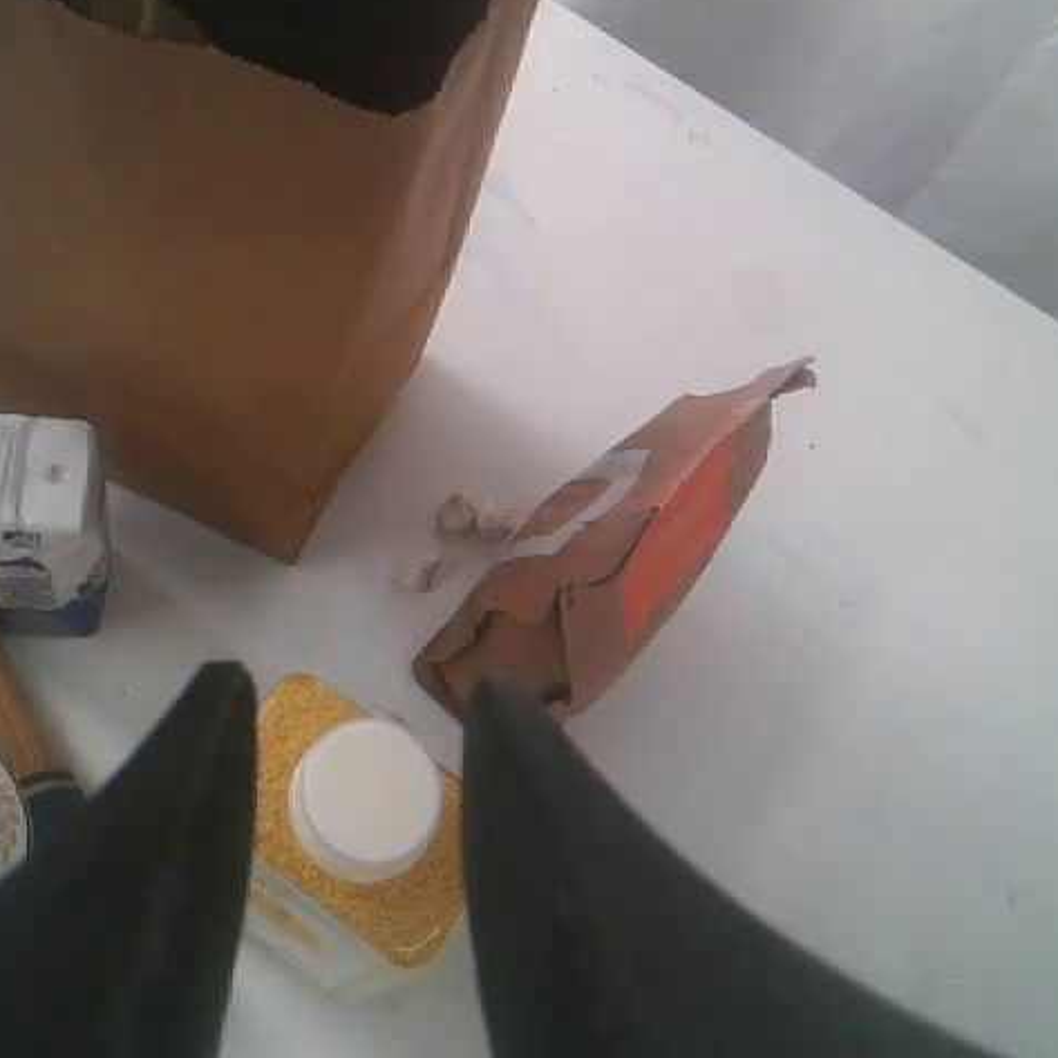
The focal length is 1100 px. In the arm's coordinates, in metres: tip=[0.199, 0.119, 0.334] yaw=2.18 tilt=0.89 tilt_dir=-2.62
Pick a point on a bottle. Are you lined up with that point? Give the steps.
Bottle: pixel (356, 884)
Going straight down, the gripper lands at: (244, 1016)
Error right in the picture ≈ 0.023 m
Error up in the picture ≈ 0.021 m
Picture right, in the arm's axes = (cos(yaw), sin(yaw)) = (cos(2.18), sin(2.18)) = (-0.572, 0.820)
Picture up, in the arm's axes = (-sin(yaw), cos(yaw)) = (-0.820, -0.572)
Move = error right × picture right + error up × picture up = 0.023 × (-0.572, 0.820) + 0.021 × (-0.820, -0.572) = (-0.030, 0.007) m
New position = tip + move = (0.199, 0.119) + (-0.030, 0.007) = (0.169, 0.126) m
Length of the move = √((-0.030)² + 0.007²) = 0.031 m
Lined up (within 0.02 m)? 0.031 ≥ 0.02, so no
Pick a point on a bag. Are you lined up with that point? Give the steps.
Bag: pixel (177, 247)
Going straight down, the gripper lands at: (244, 1016)
Error right in the picture ≈ -0.038 m
Error up in the picture ≈ 0.175 m
Picture right, in the arm's axes = (cos(yaw), sin(yaw)) = (cos(2.18), sin(2.18)) = (-0.572, 0.820)
Picture up, in the arm's axes = (-sin(yaw), cos(yaw)) = (-0.820, -0.572)
Move = error right × picture right + error up × picture up = -0.038 × (-0.572, 0.820) + 0.175 × (-0.820, -0.572) = (-0.122, -0.131) m
New position = tip + move = (0.199, 0.119) + (-0.122, -0.131) = (0.077, -0.012) m
Length of the move = √((-0.122)² + (-0.131)²) = 0.179 m
Lined up (within 0.02 m)? 0.179 ≥ 0.02, so no
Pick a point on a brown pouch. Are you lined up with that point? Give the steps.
Brown pouch: pixel (613, 549)
Going straight down, the gripper lands at: (244, 1016)
Error right in the picture ≈ 0.102 m
Error up in the picture ≈ 0.122 m
Picture right, in the arm's axes = (cos(yaw), sin(yaw)) = (cos(2.18), sin(2.18)) = (-0.572, 0.820)
Picture up, in the arm's axes = (-sin(yaw), cos(yaw)) = (-0.820, -0.572)
Move = error right × picture right + error up × picture up = 0.102 × (-0.572, 0.820) + 0.122 × (-0.820, -0.572) = (-0.158, 0.014) m
New position = tip + move = (0.199, 0.119) + (-0.158, 0.014) = (0.041, 0.133) m
Length of the move = √((-0.158)² + 0.014²) = 0.159 m
Lined up (within 0.02 m)? 0.159 ≥ 0.02, so no
